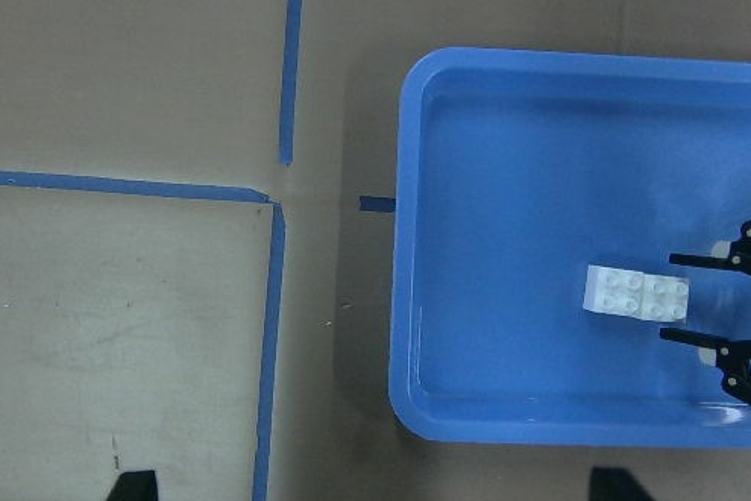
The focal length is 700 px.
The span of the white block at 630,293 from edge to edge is 3 cm.
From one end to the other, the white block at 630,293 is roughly 7 cm.
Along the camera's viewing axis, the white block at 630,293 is 49 cm out.
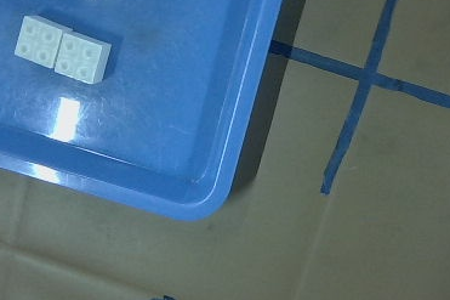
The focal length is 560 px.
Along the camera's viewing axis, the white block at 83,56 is 44 cm out.
